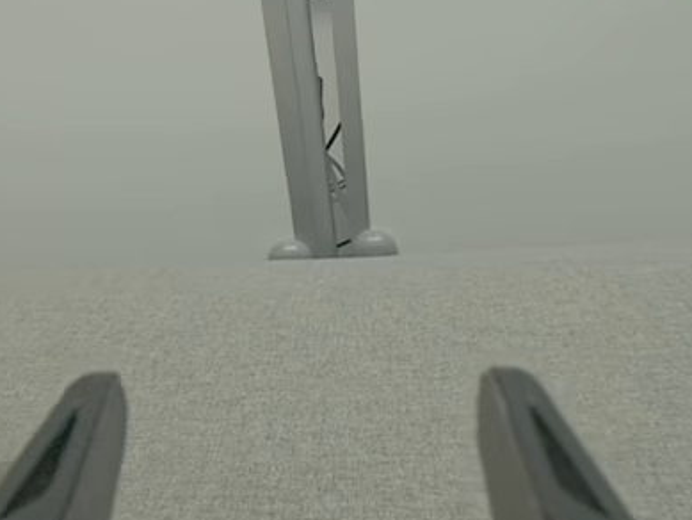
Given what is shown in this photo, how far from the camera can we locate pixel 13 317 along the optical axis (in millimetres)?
420

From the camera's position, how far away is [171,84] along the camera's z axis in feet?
2.329

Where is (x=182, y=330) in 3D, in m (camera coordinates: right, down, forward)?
(-0.075, 0.032, 0.393)

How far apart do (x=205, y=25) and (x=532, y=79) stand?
0.256 m

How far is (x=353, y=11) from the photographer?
68.4 cm

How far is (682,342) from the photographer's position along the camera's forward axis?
351 mm

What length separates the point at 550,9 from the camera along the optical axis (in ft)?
2.205

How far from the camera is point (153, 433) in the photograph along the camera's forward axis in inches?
12.45

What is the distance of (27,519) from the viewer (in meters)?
0.078

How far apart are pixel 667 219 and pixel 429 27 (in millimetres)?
251

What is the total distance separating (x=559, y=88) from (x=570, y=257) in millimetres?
300

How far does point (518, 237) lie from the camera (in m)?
0.758

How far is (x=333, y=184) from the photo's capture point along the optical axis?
75.4 cm

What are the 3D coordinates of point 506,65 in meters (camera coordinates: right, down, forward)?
(0.121, -0.149, 0.694)

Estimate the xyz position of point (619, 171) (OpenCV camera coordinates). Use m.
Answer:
(0.217, -0.070, 0.724)
